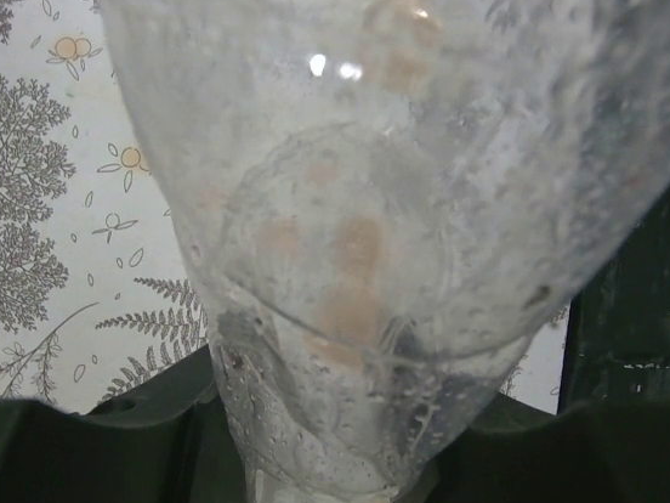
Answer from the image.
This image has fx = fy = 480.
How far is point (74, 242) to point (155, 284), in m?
Somewhere around 0.043 m.
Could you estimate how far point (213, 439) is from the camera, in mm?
Around 74 mm.
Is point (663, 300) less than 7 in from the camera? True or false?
False.
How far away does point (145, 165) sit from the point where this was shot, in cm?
22.7 cm or so.
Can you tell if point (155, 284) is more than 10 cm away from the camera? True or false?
True.
